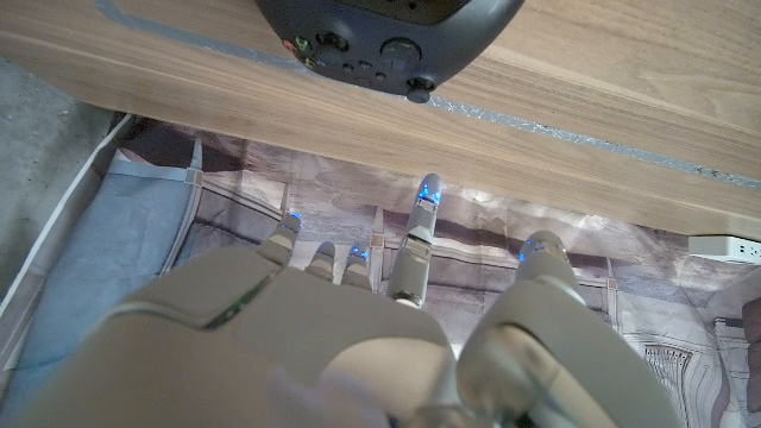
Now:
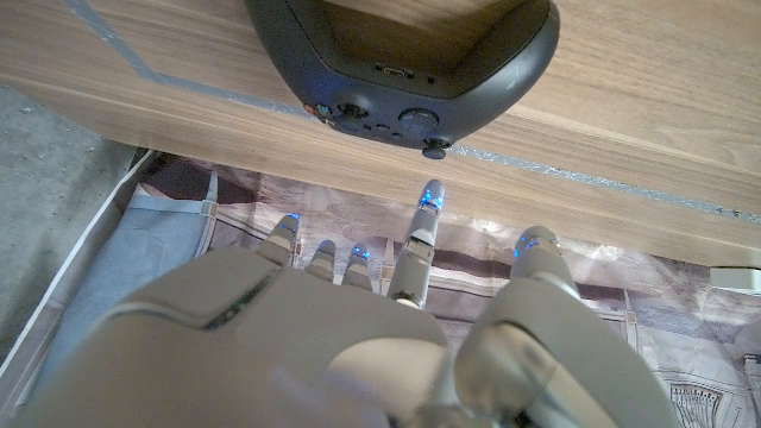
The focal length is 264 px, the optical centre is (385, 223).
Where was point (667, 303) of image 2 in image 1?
[647, 270]
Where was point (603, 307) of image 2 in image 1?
[586, 274]
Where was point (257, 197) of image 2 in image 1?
[244, 165]
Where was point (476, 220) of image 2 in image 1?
[465, 189]
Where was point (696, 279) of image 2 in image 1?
[675, 248]
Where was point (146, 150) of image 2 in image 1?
[124, 114]
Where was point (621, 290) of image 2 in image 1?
[604, 259]
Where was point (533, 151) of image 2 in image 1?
[520, 106]
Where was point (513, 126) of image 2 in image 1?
[499, 75]
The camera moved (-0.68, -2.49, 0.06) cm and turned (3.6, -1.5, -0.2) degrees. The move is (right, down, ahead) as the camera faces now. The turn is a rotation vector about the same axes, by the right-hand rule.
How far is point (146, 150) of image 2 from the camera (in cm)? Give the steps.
In image 1: (124, 114)
Lens distortion: small, but non-square pixels can throw off triangulation
Estimated depth ~ 49.0 cm
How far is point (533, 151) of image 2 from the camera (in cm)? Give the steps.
In image 1: (520, 106)
Lens distortion: small, but non-square pixels can throw off triangulation
Estimated depth ~ 26.9 cm
